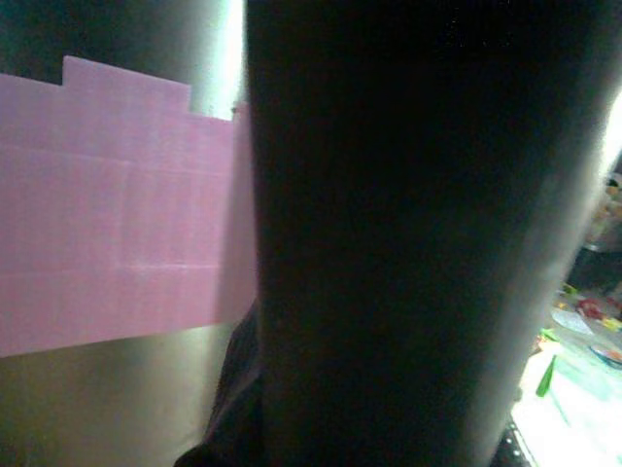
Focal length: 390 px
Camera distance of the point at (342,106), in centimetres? 4.6 centimetres
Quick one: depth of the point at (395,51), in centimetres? 4.4 centimetres
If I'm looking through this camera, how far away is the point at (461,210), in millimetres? 51 millimetres
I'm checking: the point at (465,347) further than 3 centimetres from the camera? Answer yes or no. yes
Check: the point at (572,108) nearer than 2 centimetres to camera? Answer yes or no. no
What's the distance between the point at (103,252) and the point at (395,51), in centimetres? 61.1 centimetres
